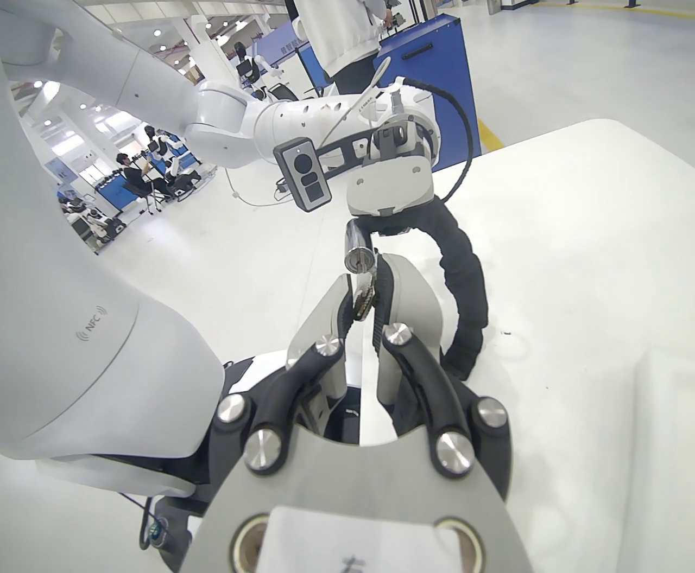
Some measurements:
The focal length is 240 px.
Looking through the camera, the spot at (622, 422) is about 25cm away.
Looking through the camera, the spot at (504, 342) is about 33cm away.
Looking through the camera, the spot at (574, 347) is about 30cm away.
